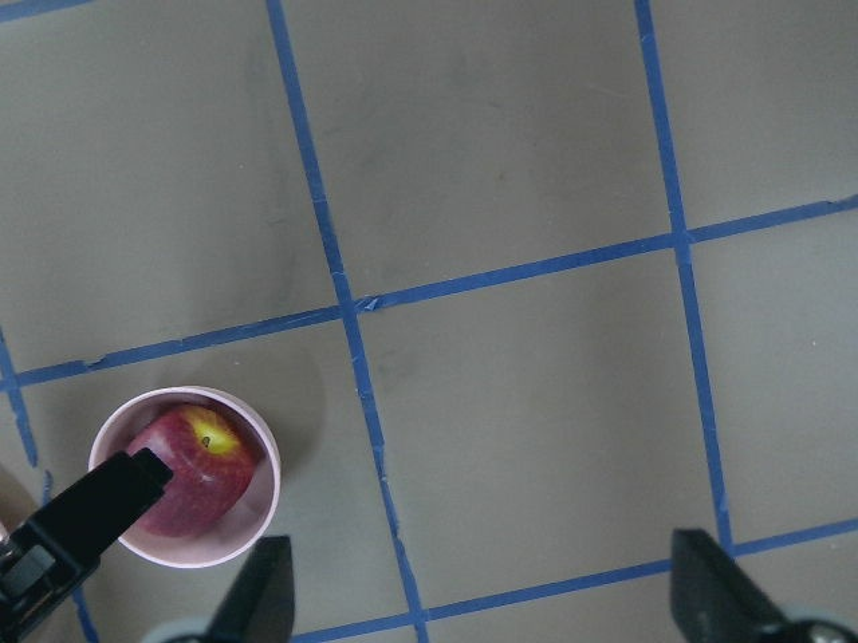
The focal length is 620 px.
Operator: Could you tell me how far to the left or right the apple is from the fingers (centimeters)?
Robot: About 15.2 centimeters to the left.
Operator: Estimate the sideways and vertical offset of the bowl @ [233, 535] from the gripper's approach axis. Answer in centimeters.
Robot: Go 14.4 centimeters to the left and 10.7 centimeters down.
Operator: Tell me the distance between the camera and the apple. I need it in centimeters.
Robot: The apple sits about 38.6 centimeters away.
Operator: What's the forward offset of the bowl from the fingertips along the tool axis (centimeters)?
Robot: Roughly 23.8 centimeters ahead of the tips.
